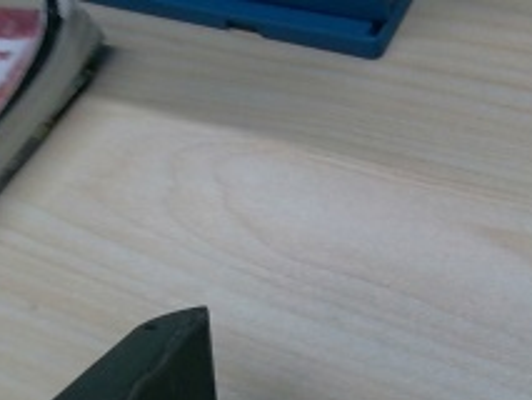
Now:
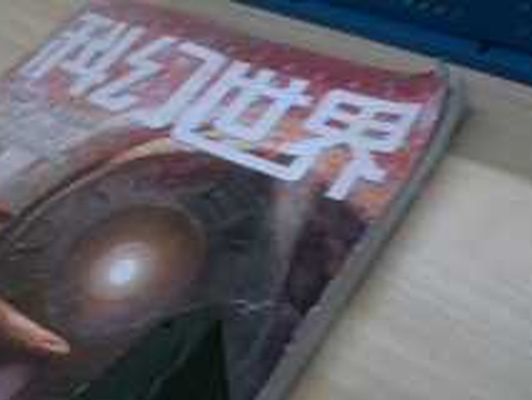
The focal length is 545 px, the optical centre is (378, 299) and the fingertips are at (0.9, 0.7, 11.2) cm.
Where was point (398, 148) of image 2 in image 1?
out of view
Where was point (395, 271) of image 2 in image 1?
[4, 222]
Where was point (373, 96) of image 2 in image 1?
out of view
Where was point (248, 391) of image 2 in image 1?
out of view
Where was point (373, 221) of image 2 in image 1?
out of view
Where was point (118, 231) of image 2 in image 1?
out of view
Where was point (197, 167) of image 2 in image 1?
out of view
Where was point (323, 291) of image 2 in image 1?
out of view
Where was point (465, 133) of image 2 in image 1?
[108, 73]
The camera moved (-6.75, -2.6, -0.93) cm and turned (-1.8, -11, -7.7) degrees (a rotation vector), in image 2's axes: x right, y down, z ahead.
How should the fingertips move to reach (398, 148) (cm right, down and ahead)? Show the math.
In image 1: out of view, so can't triangulate
Estimated depth: about 16.3 cm
Right of the camera = (x - centre x) * depth / focal length = (398 - 378) * 16.3 / 545 = 0.6 cm
Down from the camera = (y - centre y) * depth / focal length = (148 - 299) * 16.3 / 545 = -4.5 cm
Offset = (right, down, depth) - fingertips = (0.6, -4.5, 16.3) - (0.9, 0.7, 11.2) = (-0.3, -5.2, 5.1) cm
Between the fingers? no
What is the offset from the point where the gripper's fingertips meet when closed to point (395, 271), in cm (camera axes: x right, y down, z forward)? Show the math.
In image 1: (4, 222)
Lens distortion: small
With the camera's turn undone = (4, 222) rotated by (1.8, 11, 7.7) degrees = (153, 175)
Shift in x = 153 - 395 = -242 px
Pixels from centre = 153 - 378 = -225 px
Depth = (focal length * move right - pixels from centre * move ahead) / shift = (545 * (-6.75) - (-225) * (-0.93)) / (-242) = (-3678.75 - 209.25) / (-242) = -3888 / (-242) = 16.1 cm
Right of the camera = (x - centre x) * depth / focal length = (395 - 378) * 16.1 / 545 = 0.5 cm
Down from the camera = (y - centre y) * depth / focal length = (271 - 299) * 16.1 / 545 = -0.8 cm
Offset = (right, down, depth) - fingertips = (0.5, -0.8, 16.1) - (0.9, 0.7, 11.2) = (-0.4, -1.5, 4.9) cm
Between the fingers? no
